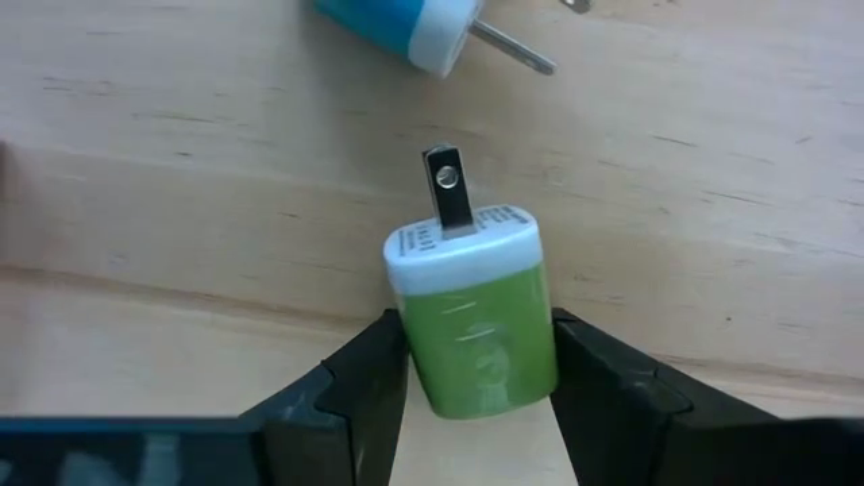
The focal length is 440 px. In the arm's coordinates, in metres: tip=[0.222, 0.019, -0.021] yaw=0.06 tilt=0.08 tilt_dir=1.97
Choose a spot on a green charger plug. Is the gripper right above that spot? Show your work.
Green charger plug: at (475, 324)
Spot straight below the gripper: (476, 323)
Gap right in the image ≈ -0.001 m
Gap up in the image ≈ 0.013 m
Image right, in the arm's axes = (cos(yaw), sin(yaw)) = (cos(0.06), sin(0.06)) = (0.998, 0.060)
Image up, in the arm's axes = (-sin(yaw), cos(yaw)) = (-0.060, 0.998)
Move = gap right * image right + gap up * image up = -0.001 * (0.998, 0.060) + 0.013 * (-0.060, 0.998) = (-0.002, 0.013) m
Target = tip + move = (0.222, 0.019) + (-0.002, 0.013) = (0.220, 0.032) m
Length of the move = sqrt((-0.002)^2 + 0.013^2) = 0.013 m
Lined up (within 0.02 m)? 0.013 < 0.02, so yes
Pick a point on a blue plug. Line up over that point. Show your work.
Blue plug: at (404, 27)
Spot straight below the gripper: (476, 323)
Gap right in the image ≈ -0.013 m
Gap up in the image ≈ 0.062 m
Image right, in the arm's axes = (cos(yaw), sin(yaw)) = (cos(0.06), sin(0.06)) = (0.998, 0.060)
Image up, in the arm's axes = (-sin(yaw), cos(yaw)) = (-0.060, 0.998)
Move = gap right * image right + gap up * image up = -0.013 * (0.998, 0.060) + 0.062 * (-0.060, 0.998) = (-0.017, 0.061) m
Target = tip + move = (0.222, 0.019) + (-0.017, 0.061) = (0.205, 0.080) m
Length of the move = sqrt((-0.017)^2 + 0.061^2) = 0.063 m
Already lined up (within 0.02 m)? 0.063 >= 0.02, so no
